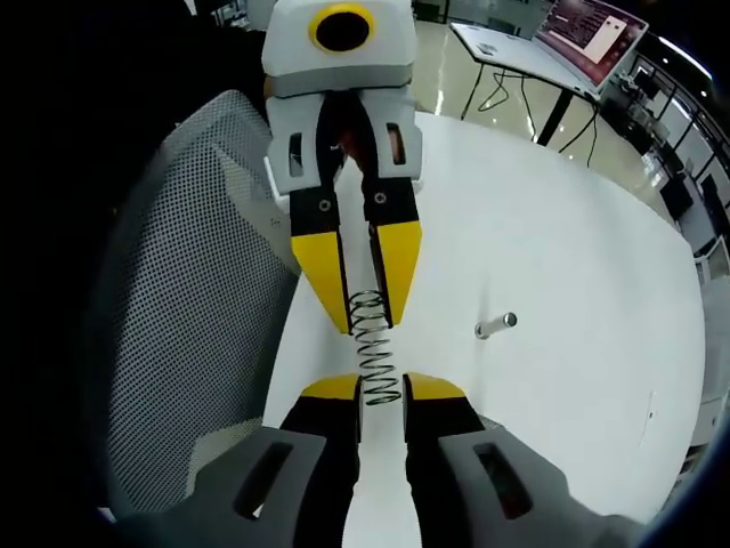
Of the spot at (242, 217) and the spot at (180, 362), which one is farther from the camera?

spot at (242, 217)

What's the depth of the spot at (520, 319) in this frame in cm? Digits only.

21.4

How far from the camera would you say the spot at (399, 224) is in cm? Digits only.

11.2

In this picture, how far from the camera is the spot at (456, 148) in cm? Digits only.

31.7

